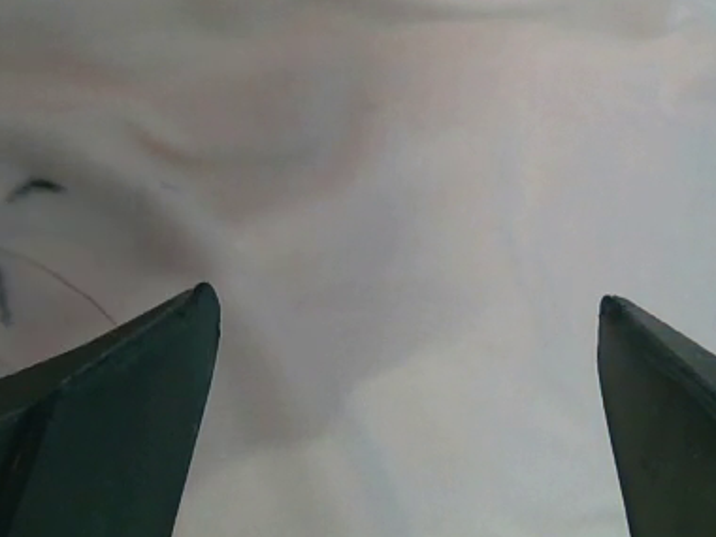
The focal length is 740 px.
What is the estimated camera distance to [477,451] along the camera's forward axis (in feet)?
0.910

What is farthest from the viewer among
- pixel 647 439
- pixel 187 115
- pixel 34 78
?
pixel 187 115

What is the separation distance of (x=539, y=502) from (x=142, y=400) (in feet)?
0.774

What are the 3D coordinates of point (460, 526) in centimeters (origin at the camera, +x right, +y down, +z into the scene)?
(3.9, 9.7, 28.2)

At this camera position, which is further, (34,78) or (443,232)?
(443,232)

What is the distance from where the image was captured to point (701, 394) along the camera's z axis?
91 mm

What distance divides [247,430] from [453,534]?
109 mm

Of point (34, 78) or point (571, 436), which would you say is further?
point (571, 436)

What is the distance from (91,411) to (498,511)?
227 millimetres

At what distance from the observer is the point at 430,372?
25.3 centimetres

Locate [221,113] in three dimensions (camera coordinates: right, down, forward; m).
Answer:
(-0.034, -0.039, 0.185)

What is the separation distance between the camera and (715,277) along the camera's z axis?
1.199 ft

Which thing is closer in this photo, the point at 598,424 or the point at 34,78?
the point at 34,78

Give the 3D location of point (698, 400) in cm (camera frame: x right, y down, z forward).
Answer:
(4.3, 1.7, 9.0)

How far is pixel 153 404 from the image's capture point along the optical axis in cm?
12.1

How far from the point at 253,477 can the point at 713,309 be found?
0.267 metres

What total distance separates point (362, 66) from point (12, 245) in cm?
10.1

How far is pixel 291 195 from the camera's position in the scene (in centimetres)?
20.3

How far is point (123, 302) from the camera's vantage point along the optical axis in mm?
183

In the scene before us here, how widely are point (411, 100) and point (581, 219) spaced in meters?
0.102

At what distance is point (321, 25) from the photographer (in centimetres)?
19.6

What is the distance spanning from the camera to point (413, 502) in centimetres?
26.2

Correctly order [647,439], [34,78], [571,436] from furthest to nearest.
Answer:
[571,436] > [34,78] > [647,439]
